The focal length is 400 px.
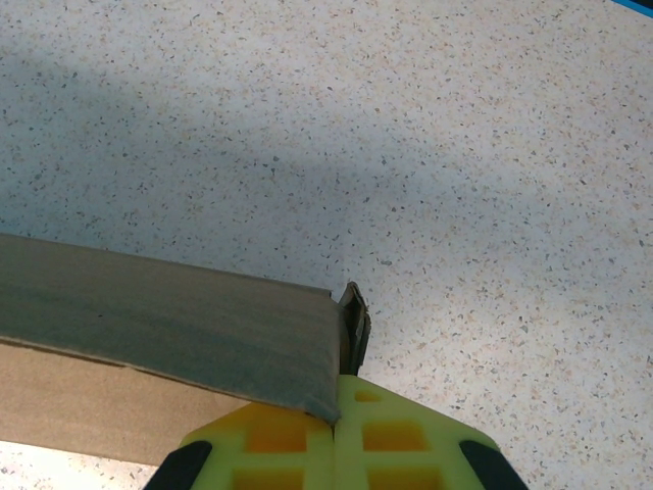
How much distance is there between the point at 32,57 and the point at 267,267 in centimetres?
24.8

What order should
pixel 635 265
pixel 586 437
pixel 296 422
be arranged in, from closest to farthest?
1. pixel 296 422
2. pixel 586 437
3. pixel 635 265

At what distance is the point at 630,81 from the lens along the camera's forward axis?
30.7 centimetres

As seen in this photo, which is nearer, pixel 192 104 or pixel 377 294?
pixel 377 294

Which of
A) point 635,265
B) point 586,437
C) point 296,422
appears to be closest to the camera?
point 296,422

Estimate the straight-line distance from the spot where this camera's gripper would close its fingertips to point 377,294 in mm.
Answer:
179

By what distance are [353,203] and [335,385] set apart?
0.687ft

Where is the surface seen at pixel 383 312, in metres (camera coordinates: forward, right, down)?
(0.266, 0.037, 0.042)

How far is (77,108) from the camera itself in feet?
0.970

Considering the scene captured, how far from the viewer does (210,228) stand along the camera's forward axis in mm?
277

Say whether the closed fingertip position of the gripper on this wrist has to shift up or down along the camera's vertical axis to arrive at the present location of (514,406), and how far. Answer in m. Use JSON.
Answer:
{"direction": "down", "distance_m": 0.067}

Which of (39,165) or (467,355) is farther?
(39,165)

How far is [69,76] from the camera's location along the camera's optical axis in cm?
30.1

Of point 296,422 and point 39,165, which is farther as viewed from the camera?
point 39,165

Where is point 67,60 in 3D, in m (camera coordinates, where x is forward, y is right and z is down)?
(0.304, -0.200, -0.145)

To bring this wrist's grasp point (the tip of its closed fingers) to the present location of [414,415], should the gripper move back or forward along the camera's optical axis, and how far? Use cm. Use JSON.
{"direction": "back", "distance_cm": 2.2}

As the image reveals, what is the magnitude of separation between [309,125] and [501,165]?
14.4 cm

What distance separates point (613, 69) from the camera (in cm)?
30.9

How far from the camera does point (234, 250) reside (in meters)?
0.274

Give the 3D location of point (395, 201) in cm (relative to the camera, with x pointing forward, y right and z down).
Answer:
(28.3, 4.8, -3.4)

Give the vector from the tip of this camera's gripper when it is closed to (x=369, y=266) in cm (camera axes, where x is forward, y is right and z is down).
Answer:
(18.0, 2.7, -2.2)

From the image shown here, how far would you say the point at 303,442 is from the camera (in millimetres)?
66

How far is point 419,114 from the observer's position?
29.8 centimetres

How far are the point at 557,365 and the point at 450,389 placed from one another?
7.3 centimetres

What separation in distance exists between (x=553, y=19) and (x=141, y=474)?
0.445 m

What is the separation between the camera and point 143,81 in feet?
0.989

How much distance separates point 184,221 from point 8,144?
0.477 feet
